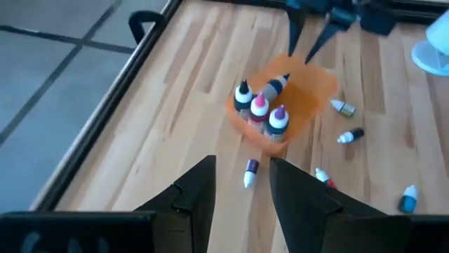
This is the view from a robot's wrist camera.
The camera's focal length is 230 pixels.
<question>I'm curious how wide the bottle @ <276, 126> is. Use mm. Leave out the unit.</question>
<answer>28</answer>
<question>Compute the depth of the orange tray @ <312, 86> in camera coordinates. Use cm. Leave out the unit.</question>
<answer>49.1</answer>
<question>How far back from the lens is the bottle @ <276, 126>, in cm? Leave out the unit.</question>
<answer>34.1</answer>
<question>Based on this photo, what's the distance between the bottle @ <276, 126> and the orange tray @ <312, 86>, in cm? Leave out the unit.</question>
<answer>20.7</answer>
